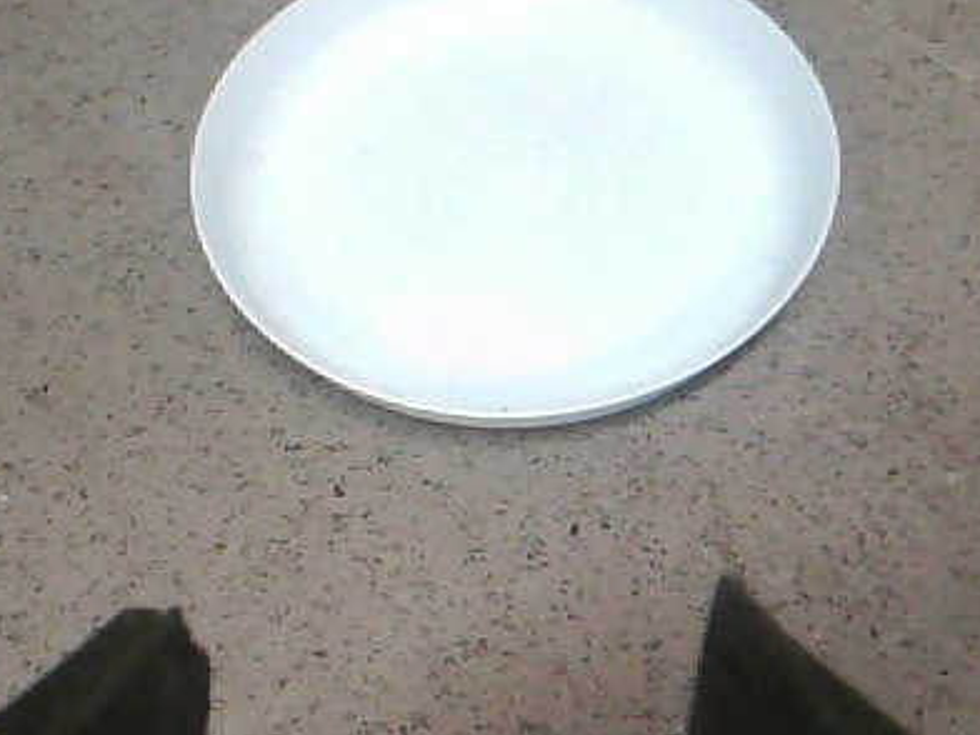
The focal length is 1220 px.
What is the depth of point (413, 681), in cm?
29.1
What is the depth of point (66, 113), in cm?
39.8
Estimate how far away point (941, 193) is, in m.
0.360
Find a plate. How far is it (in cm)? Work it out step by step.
Pixel: (518, 176)
Endpoints: (191, 181), (838, 181)
Size in the image = 838 - 191 = 647 px
Physical size ≈ 18.2 cm
Distance = focal length × physical size / size in the image = 1220 × 18.2 / 647 = 34.3 cm
